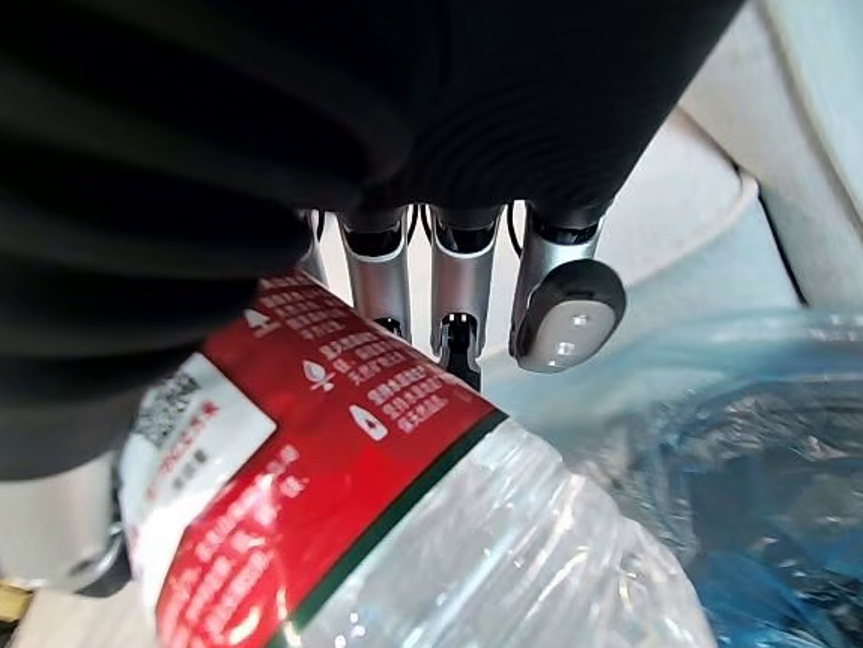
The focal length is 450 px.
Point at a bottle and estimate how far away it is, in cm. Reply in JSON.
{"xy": [349, 532], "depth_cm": 6.7}
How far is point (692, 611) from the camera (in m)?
0.07
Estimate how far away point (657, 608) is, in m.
0.07
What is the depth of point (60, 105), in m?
0.04
